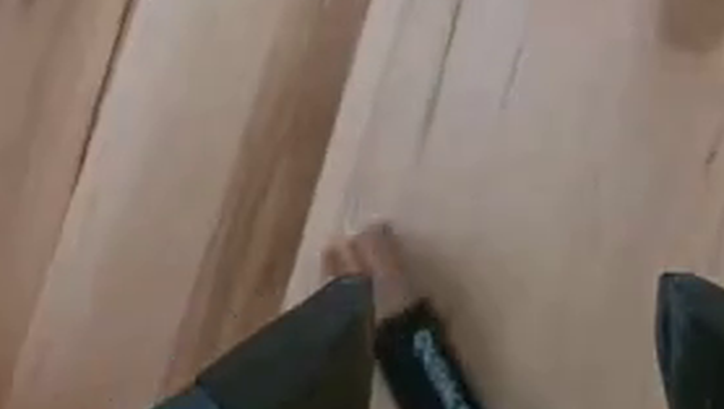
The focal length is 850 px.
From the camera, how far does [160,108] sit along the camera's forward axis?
0.169 meters

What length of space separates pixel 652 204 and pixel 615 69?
0.093 feet

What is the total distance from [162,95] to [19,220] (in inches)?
1.40

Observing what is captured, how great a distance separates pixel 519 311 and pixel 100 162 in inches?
3.37

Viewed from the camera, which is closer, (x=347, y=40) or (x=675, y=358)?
(x=675, y=358)

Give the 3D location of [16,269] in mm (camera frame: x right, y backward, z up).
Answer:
(-64, -167, -12)

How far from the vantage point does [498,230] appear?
0.536ft

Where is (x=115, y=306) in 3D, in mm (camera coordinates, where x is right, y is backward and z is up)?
(-46, -165, -19)

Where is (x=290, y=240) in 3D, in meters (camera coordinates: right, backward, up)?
(-0.013, -0.165, -0.007)

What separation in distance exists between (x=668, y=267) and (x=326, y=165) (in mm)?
70

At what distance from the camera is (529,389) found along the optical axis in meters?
0.160

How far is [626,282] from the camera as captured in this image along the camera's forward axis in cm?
16.1

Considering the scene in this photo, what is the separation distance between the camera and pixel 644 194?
0.163 m

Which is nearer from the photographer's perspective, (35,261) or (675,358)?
(675,358)

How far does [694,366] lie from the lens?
0.300 ft

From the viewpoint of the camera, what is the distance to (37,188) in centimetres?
16.8

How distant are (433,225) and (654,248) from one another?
4.4cm

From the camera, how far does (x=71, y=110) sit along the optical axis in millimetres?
169

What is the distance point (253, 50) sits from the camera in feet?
0.555

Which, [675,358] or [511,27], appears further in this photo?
[511,27]

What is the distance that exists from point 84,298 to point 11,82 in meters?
0.045
